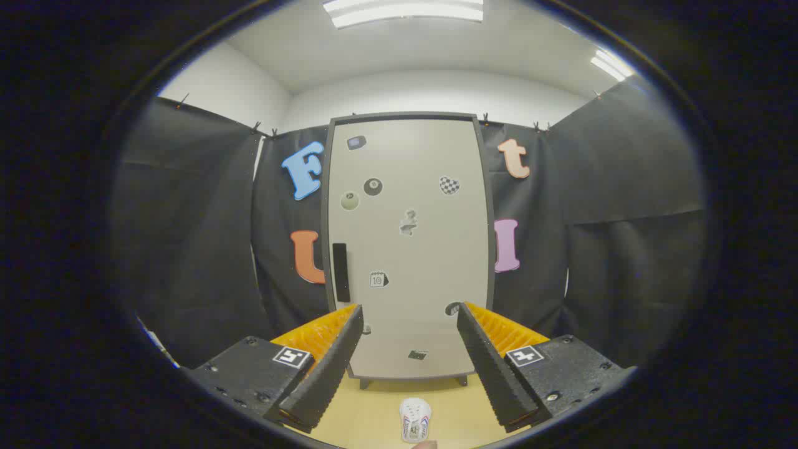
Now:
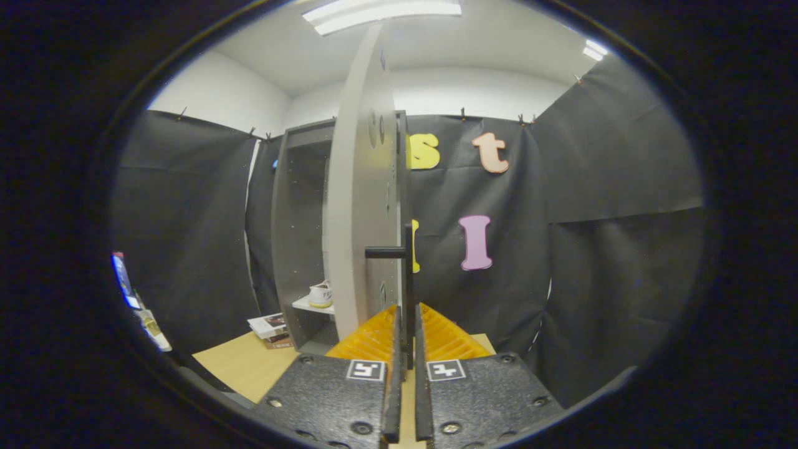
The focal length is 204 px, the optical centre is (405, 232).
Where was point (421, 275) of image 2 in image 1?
hidden
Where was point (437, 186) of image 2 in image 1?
hidden
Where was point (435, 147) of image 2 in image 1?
hidden
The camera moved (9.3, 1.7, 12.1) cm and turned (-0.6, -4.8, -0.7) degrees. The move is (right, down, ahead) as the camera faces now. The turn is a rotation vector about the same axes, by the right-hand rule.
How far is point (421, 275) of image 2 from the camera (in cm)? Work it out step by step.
In image 1: hidden, so can't triangulate
Estimated depth ≈ 104.9 cm
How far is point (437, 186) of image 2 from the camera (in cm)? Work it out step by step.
In image 1: hidden, so can't triangulate
Estimated depth ≈ 104.6 cm
